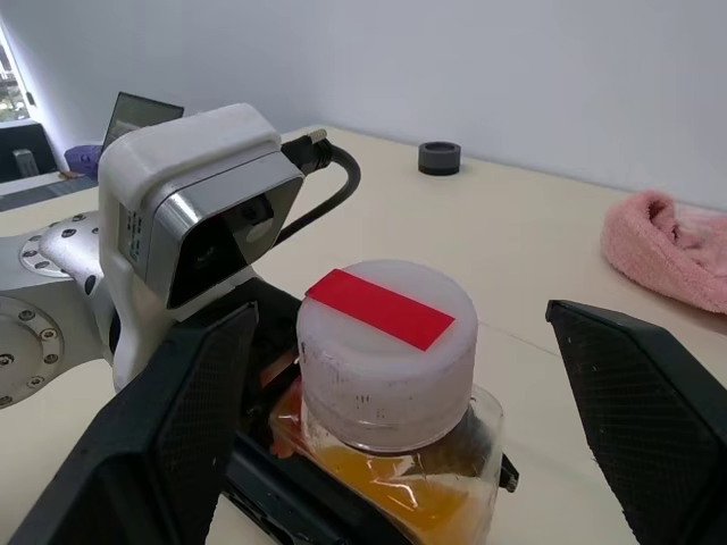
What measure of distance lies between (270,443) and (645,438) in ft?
0.312

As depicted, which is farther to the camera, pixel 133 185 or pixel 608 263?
pixel 608 263

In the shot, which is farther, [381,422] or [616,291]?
[616,291]

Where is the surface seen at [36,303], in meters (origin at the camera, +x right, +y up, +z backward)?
(-0.122, -0.010, -0.166)

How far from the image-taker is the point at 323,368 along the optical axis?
0.094 meters

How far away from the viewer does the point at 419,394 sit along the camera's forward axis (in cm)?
9.0

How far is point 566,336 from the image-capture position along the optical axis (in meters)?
0.096

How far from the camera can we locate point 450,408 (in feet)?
0.324

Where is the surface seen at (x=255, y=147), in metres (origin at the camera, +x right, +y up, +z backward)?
(-0.028, 0.033, -0.117)

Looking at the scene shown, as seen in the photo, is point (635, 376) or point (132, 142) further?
point (132, 142)

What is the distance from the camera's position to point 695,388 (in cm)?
6.4

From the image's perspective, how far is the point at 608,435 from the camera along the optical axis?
3.14 inches

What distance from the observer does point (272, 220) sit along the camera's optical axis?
130 mm

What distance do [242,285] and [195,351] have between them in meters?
0.086

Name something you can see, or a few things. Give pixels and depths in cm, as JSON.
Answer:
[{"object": "cap", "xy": [386, 340], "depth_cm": 9.3}]

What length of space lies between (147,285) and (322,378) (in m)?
0.059

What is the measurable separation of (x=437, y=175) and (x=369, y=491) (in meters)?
0.583

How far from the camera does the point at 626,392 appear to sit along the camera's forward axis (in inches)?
2.95
